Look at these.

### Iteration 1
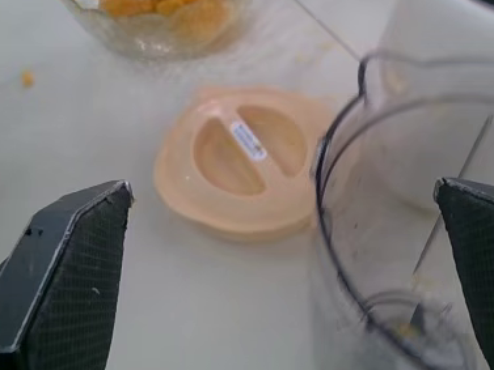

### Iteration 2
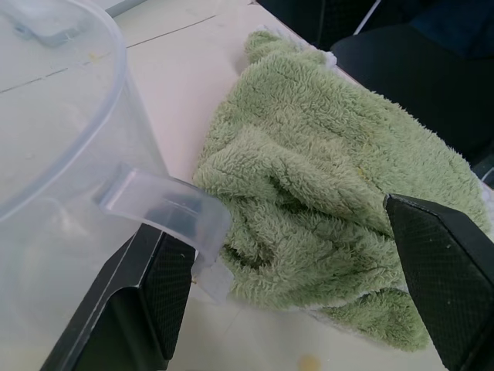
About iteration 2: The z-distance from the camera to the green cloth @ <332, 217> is 12 cm.
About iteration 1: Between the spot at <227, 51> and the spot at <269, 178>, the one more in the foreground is the spot at <269, 178>.
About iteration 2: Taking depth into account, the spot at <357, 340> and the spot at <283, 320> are 3 cm apart.
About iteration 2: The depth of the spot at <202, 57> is 23 cm.
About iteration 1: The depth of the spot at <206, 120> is 37 cm.
